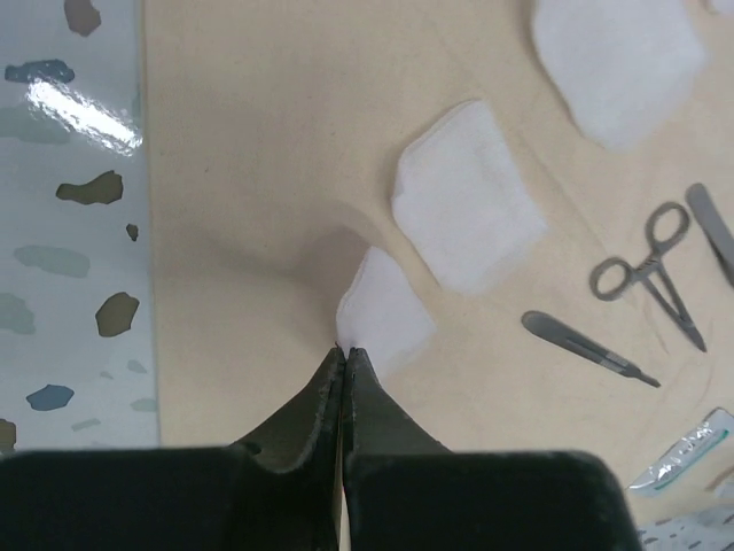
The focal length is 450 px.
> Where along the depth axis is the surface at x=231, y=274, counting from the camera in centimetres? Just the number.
16.3
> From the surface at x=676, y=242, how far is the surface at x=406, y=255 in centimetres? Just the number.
14.2
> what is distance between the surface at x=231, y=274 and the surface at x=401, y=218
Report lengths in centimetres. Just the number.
6.6
